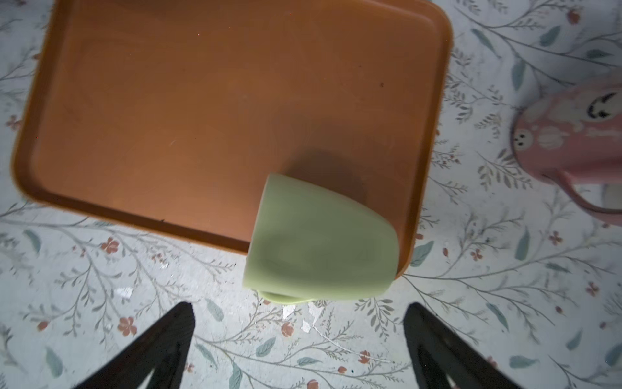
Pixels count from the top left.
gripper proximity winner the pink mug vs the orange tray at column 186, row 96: the orange tray
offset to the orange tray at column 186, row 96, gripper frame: 4.6 inches left, 2.8 inches up and 6.7 inches forward
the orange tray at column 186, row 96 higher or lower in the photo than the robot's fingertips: higher
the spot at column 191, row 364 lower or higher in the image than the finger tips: lower
